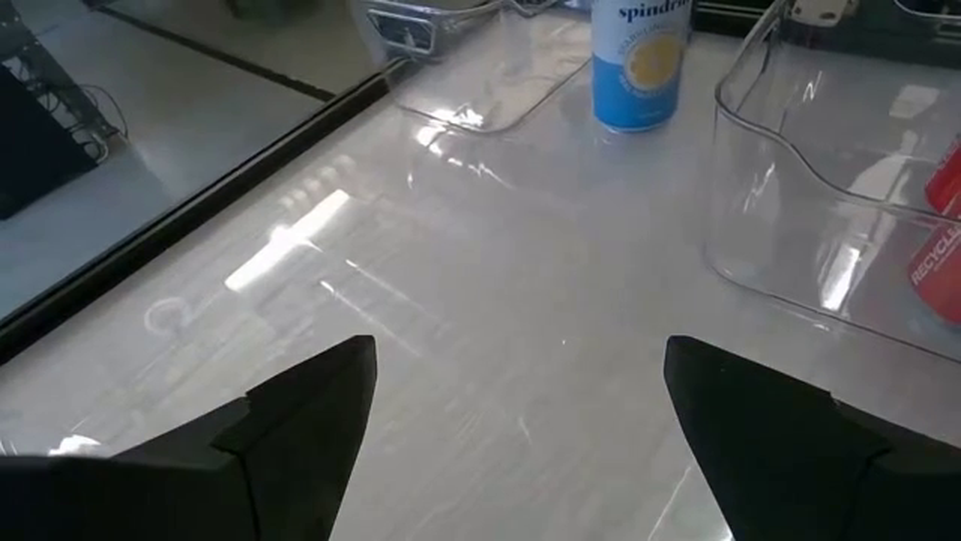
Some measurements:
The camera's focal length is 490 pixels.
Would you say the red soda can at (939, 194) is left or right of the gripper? Right.
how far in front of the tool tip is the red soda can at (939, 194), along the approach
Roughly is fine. 17 centimetres.
